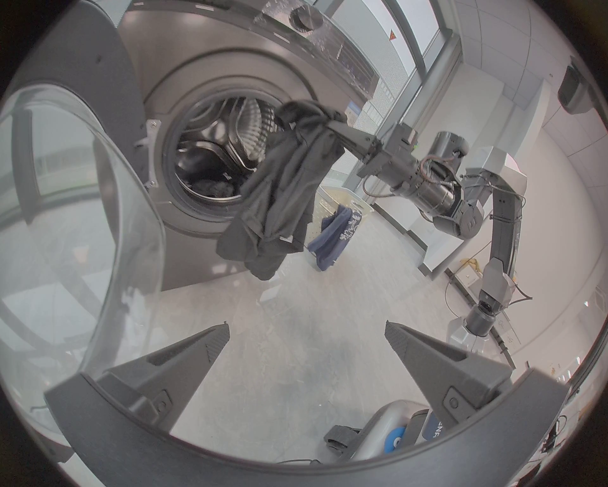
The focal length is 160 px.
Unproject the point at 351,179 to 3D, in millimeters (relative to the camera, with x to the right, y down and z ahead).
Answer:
(640, -846, 2063)

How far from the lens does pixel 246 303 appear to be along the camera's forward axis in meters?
0.581

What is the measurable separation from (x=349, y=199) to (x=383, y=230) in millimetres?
1106

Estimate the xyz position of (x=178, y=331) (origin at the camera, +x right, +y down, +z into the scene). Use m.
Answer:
(-0.391, 0.275, 0.394)

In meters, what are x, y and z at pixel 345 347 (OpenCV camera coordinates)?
(0.176, 0.442, 0.612)

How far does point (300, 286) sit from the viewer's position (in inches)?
29.68

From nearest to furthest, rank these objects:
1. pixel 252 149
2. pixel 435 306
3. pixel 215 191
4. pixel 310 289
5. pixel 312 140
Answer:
pixel 312 140 < pixel 215 191 < pixel 252 149 < pixel 310 289 < pixel 435 306

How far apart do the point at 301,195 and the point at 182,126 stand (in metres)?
0.247

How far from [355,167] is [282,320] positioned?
6.601ft

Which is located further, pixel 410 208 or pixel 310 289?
pixel 410 208

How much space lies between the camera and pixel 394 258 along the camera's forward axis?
58.03 inches

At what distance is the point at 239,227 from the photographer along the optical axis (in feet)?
0.814

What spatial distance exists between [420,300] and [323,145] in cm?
147.0

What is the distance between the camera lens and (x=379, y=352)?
2.130ft

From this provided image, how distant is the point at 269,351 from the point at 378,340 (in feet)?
1.790

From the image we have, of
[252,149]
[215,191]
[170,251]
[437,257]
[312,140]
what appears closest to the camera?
[312,140]

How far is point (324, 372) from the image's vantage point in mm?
502

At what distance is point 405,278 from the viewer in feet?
4.252

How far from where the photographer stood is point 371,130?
1.618 metres

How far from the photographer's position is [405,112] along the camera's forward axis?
1.405m

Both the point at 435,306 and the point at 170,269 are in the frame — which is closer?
the point at 170,269

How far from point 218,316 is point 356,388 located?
0.583 meters

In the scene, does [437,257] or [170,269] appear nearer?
[170,269]
